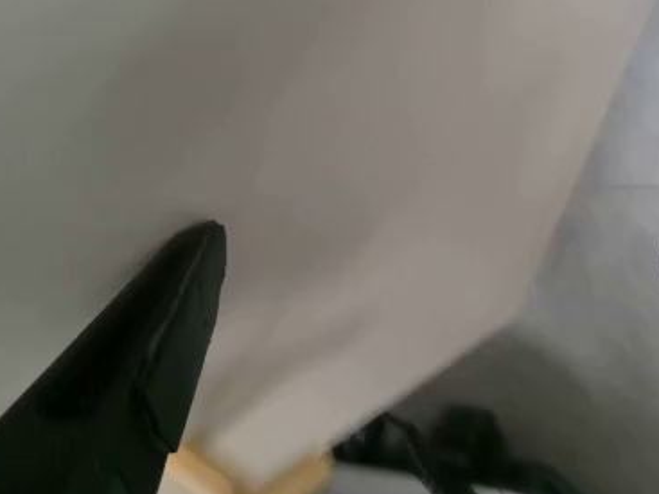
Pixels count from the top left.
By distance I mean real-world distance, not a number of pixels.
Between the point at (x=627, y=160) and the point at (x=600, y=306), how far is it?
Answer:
~6.6 inches
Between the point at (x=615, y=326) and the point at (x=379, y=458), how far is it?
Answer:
~12.4 inches
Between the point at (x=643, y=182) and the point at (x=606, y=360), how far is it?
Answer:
~8.1 inches
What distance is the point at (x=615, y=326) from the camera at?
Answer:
~24.9 inches
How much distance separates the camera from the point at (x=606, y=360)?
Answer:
~25.2 inches
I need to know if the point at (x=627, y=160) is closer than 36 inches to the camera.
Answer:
yes
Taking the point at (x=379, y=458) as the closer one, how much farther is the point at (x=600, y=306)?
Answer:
~4.6 inches
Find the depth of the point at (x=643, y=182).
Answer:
~24.1 inches
